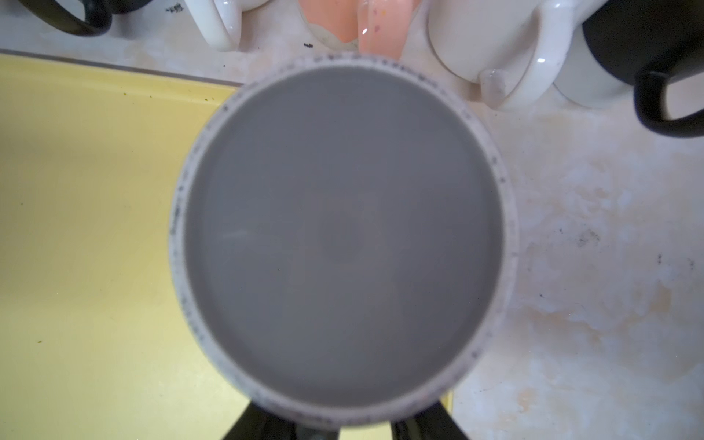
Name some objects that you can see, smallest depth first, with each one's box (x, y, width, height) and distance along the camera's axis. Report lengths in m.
orange mug: [298, 0, 123, 59], 0.101 m
white mug: [428, 0, 178, 111], 0.134 m
white mug: [186, 0, 82, 52], 0.140 m
yellow tray: [0, 55, 248, 385], 0.157 m
white mug: [554, 26, 79, 82], 0.162 m

